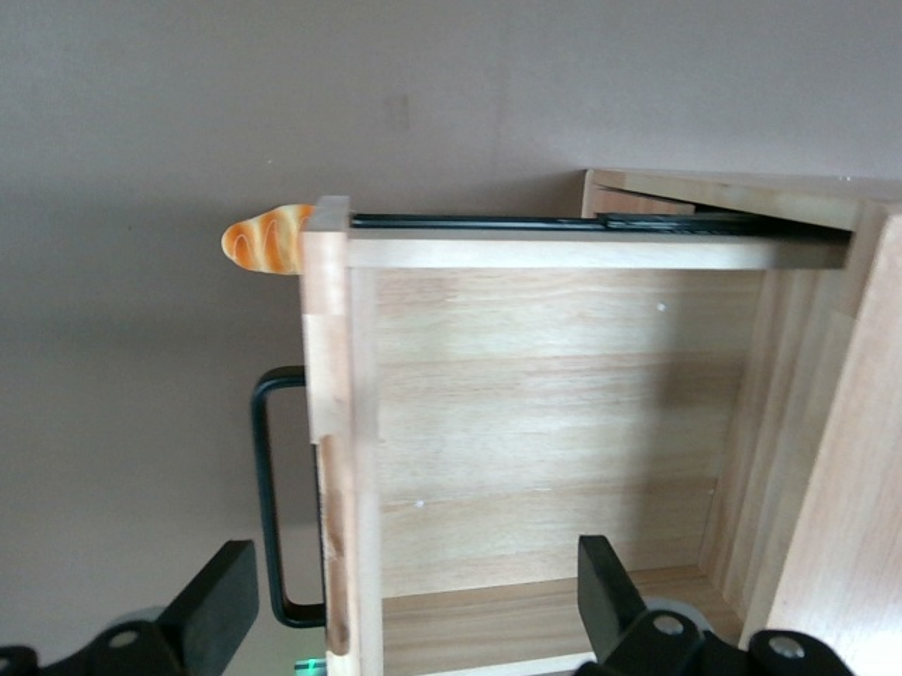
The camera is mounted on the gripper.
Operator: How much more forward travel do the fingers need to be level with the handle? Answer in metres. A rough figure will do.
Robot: 0.14
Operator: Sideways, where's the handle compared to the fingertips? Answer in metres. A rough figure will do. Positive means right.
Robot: -0.08
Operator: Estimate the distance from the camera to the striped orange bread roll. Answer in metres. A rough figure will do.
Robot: 0.47
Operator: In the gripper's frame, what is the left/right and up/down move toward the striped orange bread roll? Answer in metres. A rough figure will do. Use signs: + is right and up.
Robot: -0.15, +0.09
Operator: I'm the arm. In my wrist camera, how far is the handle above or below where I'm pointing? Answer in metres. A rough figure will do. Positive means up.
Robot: -0.13
